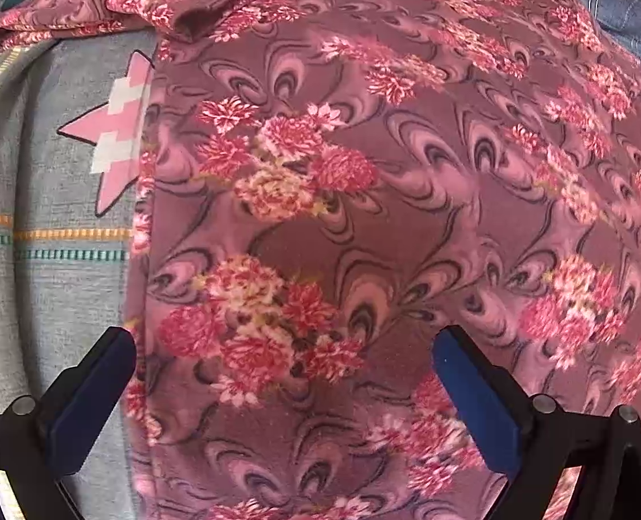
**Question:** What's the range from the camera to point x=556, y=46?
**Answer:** about 20.5 cm

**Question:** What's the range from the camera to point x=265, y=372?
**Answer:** about 12.2 cm

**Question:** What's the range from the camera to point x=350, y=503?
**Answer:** about 12.1 cm

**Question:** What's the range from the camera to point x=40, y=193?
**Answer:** about 13.4 cm

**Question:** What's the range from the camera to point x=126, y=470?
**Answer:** about 11.2 cm

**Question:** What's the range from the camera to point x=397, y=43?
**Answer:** about 17.0 cm

